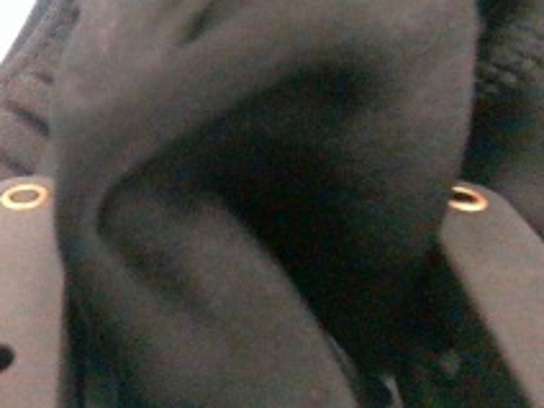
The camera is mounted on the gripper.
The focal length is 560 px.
Query: Can you measure the surface at (209, 314) to the surface at (465, 309), in centimetres? Leave out the unit.
Result: 3.0
Query: Can you measure the surface at (263, 388) to the surface at (296, 391), in centimetres? Leave out the unit.
Result: 0.4
Query: Can you measure the surface at (198, 314) to the surface at (506, 288), in centimetres? Leave out the unit.
Result: 3.6
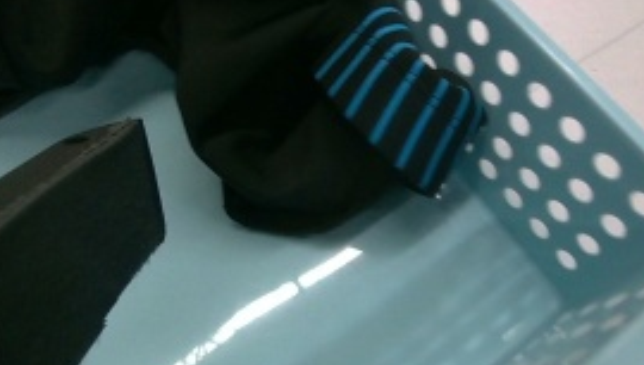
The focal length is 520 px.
Query: Can you measure the surface at (265, 170) to the surface at (614, 27), in centimetres? Leave out the unit.
Result: 20.3
Query: Can you measure the surface at (635, 153) to the surface at (213, 313), in centimetres? Leave out the unit.
Result: 14.9
Query: Can you measure the surface at (389, 182) to the surface at (84, 5), in centimetres? Leave out the unit.
Result: 12.8
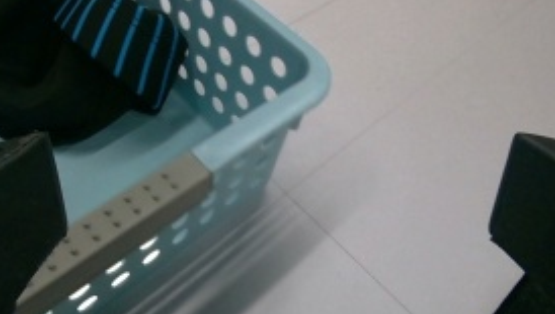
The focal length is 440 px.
Query: Can you measure the surface at (244, 110) to the surface at (398, 304), in centimetres? Leave out the unit.
Result: 11.4
Query: Can you measure the surface at (483, 92) to the surface at (264, 252), in centimetres? Leave out the unit.
Result: 18.4
Query: Can you measure the surface at (88, 238) to the surface at (462, 128), in centimetres? Leave out the unit.
Result: 23.0
